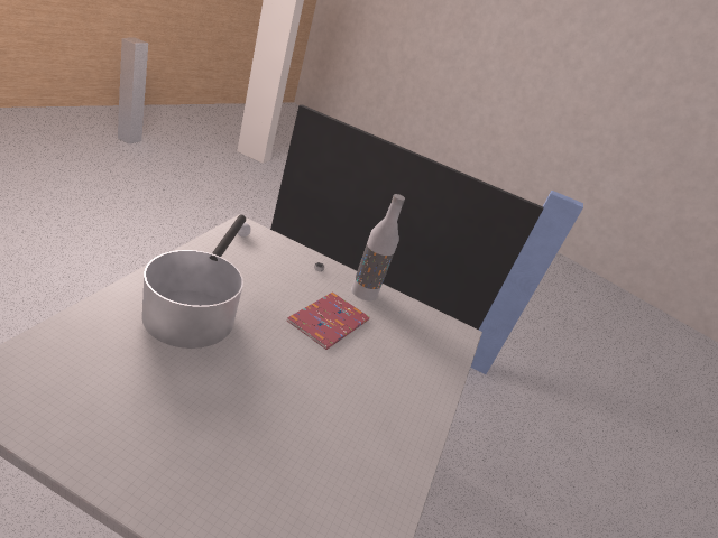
<question>Estimate depth: the surface at (365, 294). No need to be exact.</question>
<answer>5ft</answer>
<question>Estimate depth: the book at (328, 319). No need to be exact.</question>
<answer>4ft</answer>
<question>Estimate depth: the surface at (485, 373). No need to be exact.</question>
<answer>9ft</answer>
<question>Estimate depth: the bottle at (378, 253). No need to be exact.</question>
<answer>4ft</answer>
<question>Estimate depth: the pot at (195, 288). No need to be exact.</question>
<answer>4ft</answer>
